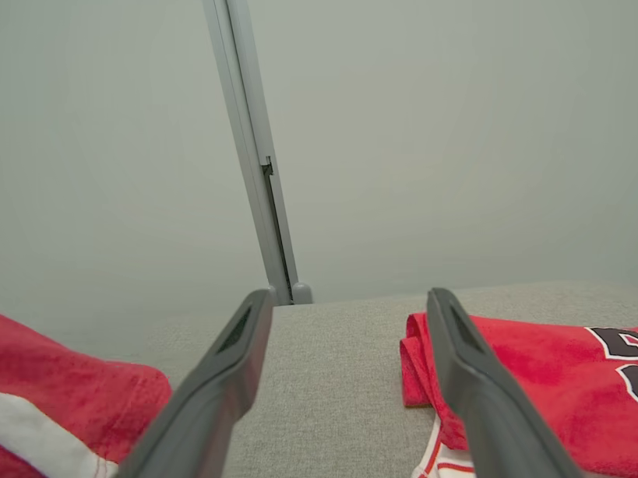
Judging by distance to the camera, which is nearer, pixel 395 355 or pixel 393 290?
pixel 395 355

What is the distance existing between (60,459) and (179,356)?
0.19 m

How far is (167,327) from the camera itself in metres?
0.45

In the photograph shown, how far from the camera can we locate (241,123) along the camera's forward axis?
0.70 metres

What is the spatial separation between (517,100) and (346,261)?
41.5cm

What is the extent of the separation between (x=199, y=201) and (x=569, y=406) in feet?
2.23

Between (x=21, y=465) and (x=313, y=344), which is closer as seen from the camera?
(x=21, y=465)

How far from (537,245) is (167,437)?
2.612 ft

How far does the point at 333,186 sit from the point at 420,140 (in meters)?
0.17

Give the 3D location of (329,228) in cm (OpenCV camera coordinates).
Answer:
(2.0, -2.0, 74.5)

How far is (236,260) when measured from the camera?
78.6 cm

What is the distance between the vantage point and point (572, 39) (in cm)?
60.1

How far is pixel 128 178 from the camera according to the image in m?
0.74

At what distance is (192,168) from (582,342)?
0.66m

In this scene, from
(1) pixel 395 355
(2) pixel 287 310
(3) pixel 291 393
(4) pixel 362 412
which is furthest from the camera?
(2) pixel 287 310

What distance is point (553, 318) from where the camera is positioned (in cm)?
35.7

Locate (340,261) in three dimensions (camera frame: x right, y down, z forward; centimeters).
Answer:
(4.2, 4.6, 76.6)

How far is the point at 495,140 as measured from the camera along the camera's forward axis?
2.178 ft

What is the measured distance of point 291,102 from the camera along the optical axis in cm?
67.3

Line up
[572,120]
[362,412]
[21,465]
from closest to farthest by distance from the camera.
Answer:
[21,465]
[362,412]
[572,120]

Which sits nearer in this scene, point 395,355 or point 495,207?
point 395,355

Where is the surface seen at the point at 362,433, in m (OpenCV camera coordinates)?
(0.030, 0.134, 0.254)

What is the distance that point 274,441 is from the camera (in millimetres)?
258
